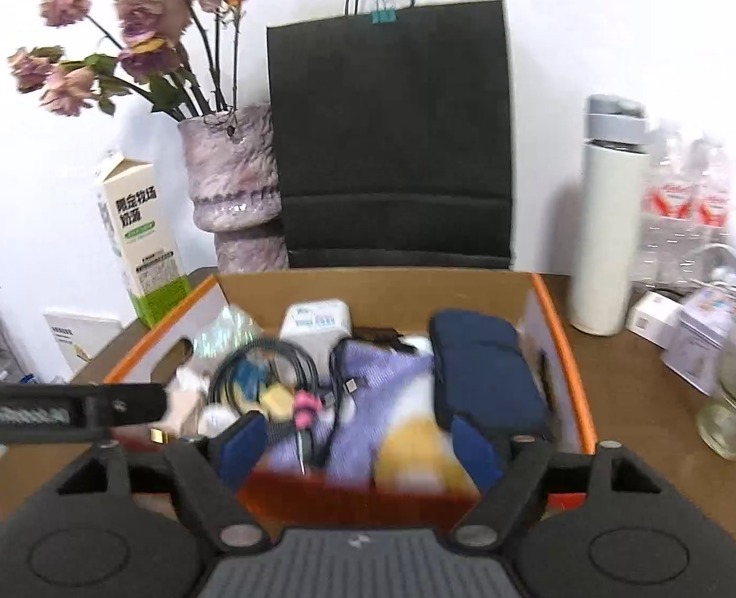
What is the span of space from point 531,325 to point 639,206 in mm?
155

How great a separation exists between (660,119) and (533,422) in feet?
1.344

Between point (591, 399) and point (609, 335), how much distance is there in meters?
0.103

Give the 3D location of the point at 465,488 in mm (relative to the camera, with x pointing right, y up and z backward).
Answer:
(47, -90, -171)

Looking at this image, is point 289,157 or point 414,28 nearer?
point 414,28

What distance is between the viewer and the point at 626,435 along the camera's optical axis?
24.8 centimetres

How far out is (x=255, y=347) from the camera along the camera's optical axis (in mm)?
312

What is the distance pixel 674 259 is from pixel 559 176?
18.0 cm

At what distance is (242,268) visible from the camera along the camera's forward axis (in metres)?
0.490

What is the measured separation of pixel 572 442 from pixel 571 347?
0.185 metres

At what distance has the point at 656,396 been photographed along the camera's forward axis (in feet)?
0.901

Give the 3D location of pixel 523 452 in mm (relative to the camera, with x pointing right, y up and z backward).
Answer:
(37, -36, -85)

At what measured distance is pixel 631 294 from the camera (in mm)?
413

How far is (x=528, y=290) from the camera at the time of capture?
1.121 feet

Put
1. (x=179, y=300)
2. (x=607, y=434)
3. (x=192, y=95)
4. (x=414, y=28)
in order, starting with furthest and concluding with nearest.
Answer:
1. (x=179, y=300)
2. (x=192, y=95)
3. (x=414, y=28)
4. (x=607, y=434)

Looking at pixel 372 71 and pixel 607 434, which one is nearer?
pixel 607 434

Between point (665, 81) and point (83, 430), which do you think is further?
point (665, 81)

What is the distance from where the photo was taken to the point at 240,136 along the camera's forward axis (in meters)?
0.409

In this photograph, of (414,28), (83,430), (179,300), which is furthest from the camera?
(179,300)

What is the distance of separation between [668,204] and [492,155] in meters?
0.231

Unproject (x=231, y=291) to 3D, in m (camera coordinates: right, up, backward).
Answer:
(-0.144, 0.009, -0.406)

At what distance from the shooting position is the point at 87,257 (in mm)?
746

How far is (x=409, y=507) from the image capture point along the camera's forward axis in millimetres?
169
